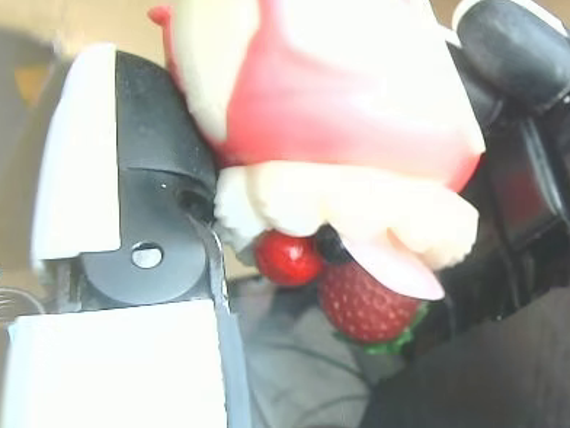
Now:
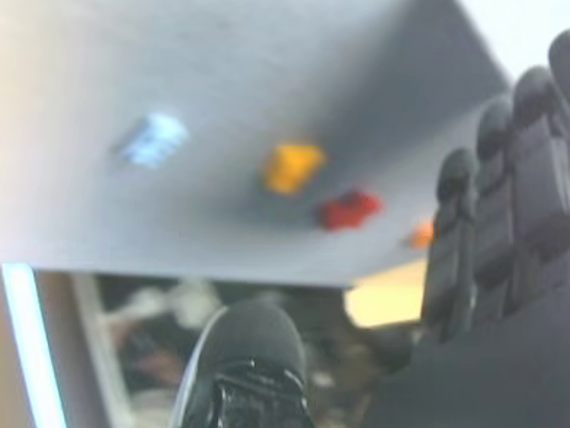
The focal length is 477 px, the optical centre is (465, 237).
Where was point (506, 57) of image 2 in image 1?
out of view
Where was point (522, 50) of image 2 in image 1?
out of view
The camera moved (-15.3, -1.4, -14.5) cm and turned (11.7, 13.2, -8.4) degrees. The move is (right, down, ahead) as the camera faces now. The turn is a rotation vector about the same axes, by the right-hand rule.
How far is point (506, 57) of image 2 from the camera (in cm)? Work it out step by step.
Match in image 1: out of view, so can't triangulate
Estimated depth ≈ 24.2 cm
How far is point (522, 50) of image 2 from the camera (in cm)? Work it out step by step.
Match in image 1: out of view, so can't triangulate
Estimated depth ≈ 24.0 cm
